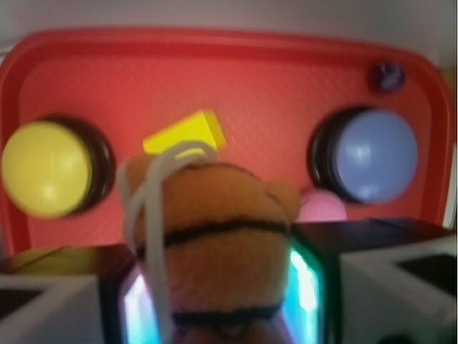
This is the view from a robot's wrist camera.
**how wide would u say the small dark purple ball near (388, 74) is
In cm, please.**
I'd put it at 2.4 cm.

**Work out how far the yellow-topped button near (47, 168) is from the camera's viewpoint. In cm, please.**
Roughly 16.2 cm.

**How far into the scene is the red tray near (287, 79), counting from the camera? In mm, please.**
It's roughly 192 mm from the lens.

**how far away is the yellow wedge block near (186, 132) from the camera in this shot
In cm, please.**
Around 17.4 cm.

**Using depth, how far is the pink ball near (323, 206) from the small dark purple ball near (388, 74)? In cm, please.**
~11.6 cm

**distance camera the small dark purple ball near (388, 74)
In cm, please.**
It's 17.3 cm away.

